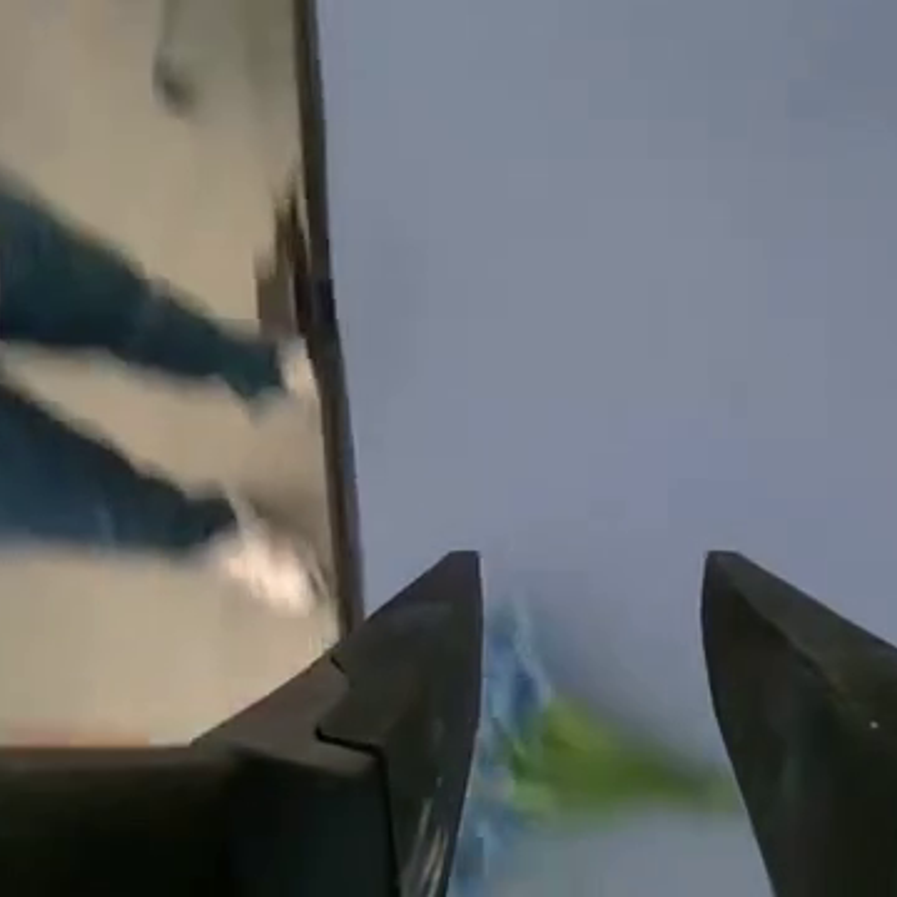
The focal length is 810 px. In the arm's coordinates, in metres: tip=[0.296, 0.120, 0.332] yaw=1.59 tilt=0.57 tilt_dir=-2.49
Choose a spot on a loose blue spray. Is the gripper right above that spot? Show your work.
Loose blue spray: pixel (546, 746)
Going straight down, the gripper lands at: (767, 543)
Error right in the picture ≈ -0.108 m
Error up in the picture ≈ -0.103 m
Picture right, in the arm's axes = (cos(yaw), sin(yaw)) = (cos(1.59), sin(1.59)) = (-0.019, 1.000)
Picture up, in the arm's axes = (-sin(yaw), cos(yaw)) = (-1.000, -0.019)
Move = error right × picture right + error up × picture up = -0.108 × (-0.019, 1.000) + (-0.103) × (-1.000, -0.019) = (0.105, -0.106) m
Goal = tip + move = (0.296, 0.120) + (0.105, -0.106) = (0.401, 0.014) m
Length of the move = √(0.105² + (-0.106)²) = 0.149 m
Lined up (within 0.02 m)? 0.149 ≥ 0.02, so no
